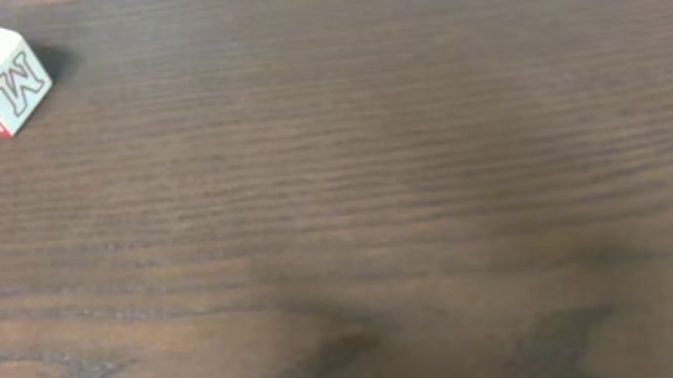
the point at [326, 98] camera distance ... 0.244 m.
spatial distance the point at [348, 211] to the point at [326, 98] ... 0.054 m.
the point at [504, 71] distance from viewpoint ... 0.249 m.
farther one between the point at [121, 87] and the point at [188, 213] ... The point at [121, 87].
